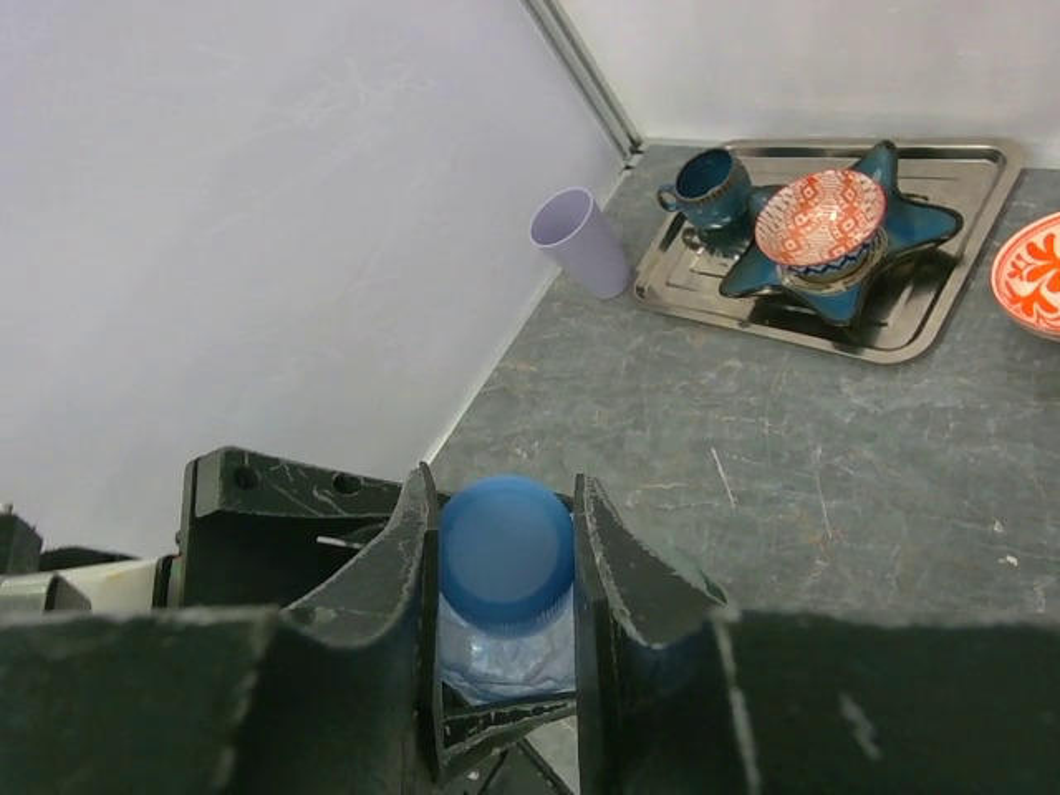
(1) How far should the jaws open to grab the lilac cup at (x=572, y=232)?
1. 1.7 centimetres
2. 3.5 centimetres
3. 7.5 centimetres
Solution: 3
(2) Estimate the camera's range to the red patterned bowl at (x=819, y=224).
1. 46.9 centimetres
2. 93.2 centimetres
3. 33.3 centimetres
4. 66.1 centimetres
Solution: 4
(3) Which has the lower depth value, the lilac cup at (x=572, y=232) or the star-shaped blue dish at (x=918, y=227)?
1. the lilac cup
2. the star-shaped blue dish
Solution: 2
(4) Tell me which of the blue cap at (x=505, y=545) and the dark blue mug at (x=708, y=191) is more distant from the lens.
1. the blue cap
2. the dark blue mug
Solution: 2
